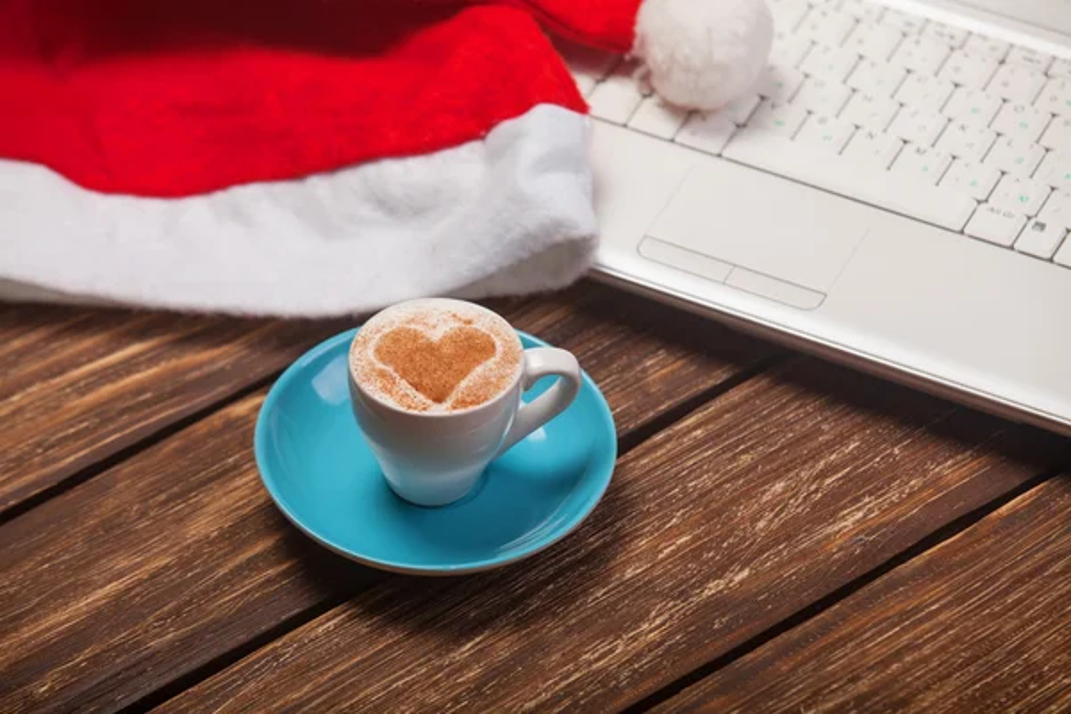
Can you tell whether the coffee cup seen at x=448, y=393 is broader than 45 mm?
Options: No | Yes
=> Yes
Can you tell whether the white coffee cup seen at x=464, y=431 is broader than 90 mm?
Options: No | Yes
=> No
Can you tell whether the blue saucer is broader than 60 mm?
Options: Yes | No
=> Yes
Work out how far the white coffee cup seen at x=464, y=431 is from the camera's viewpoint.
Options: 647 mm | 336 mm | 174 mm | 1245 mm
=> 647 mm
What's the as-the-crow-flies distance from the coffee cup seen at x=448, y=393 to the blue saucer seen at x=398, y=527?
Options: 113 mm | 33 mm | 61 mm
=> 61 mm
